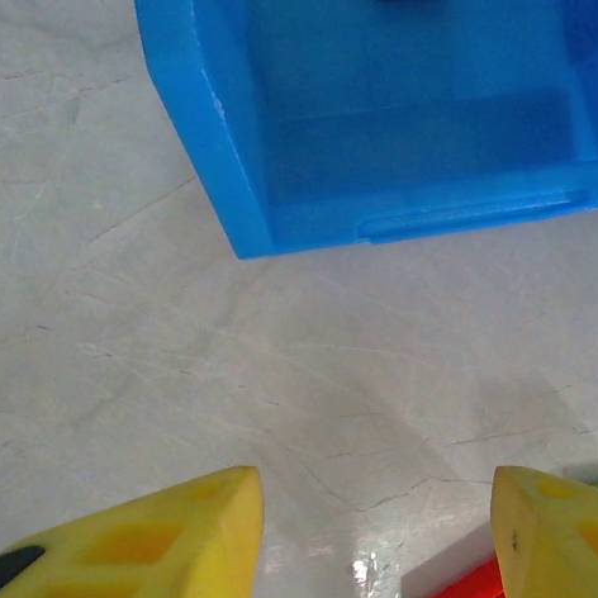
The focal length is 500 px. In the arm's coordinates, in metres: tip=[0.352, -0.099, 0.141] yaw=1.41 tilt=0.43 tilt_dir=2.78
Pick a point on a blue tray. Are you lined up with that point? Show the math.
Blue tray: at (336, 120)
Going straight down, the gripper lands at: (348, 379)
Offset right in the image ~ -0.005 m
Offset up in the image ~ 0.108 m
Image right, in the arm's axes = (cos(yaw), sin(yaw)) = (cos(1.41), sin(1.41)) = (0.160, 0.987)
Image up, in the arm's axes = (-sin(yaw), cos(yaw)) = (-0.987, 0.160)
Move = offset right * image right + offset up * image up = -0.005 * (0.160, 0.987) + 0.108 * (-0.987, 0.160) = (-0.107, 0.012) m
New position = tip + move = (0.352, -0.099) + (-0.107, 0.012) = (0.245, -0.087) m
Length of the move = sqrt((-0.107)**2 + 0.012**2) = 0.108 m
Lined up (within 0.02 m)? 0.108 >= 0.02, so no
